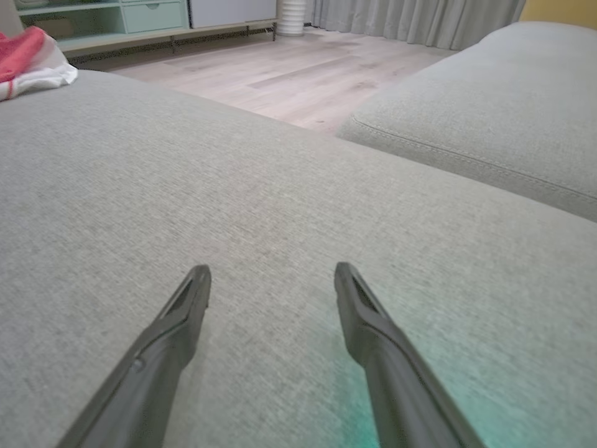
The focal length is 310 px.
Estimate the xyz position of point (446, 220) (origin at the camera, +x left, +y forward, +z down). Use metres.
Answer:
(-0.079, 0.173, -0.001)

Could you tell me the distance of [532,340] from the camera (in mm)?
114

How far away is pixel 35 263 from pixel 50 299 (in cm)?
2.5

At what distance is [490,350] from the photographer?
0.355 feet

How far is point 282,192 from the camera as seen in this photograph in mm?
177

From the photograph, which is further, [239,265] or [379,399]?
[239,265]

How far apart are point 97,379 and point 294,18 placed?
136.22 inches

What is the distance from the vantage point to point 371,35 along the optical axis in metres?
3.369

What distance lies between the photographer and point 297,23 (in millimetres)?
2988

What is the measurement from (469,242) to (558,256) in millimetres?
46

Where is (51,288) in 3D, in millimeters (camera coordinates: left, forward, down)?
(97, 109, 25)

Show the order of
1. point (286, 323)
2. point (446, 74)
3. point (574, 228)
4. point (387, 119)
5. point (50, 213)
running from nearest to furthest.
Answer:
point (286, 323)
point (50, 213)
point (574, 228)
point (387, 119)
point (446, 74)

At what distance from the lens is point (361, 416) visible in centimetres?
8.6

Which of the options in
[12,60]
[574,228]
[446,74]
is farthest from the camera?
[446,74]

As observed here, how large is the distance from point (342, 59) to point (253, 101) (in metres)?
1.159

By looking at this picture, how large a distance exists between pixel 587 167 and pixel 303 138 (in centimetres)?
30.7

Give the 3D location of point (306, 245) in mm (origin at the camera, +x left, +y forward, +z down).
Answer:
(-4, 141, 10)

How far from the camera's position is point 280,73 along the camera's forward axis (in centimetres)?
194.2

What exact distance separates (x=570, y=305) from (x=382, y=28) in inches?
149.24

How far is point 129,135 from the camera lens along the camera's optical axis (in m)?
0.224

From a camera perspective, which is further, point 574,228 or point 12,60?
point 12,60

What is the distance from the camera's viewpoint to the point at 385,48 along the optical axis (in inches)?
111.56
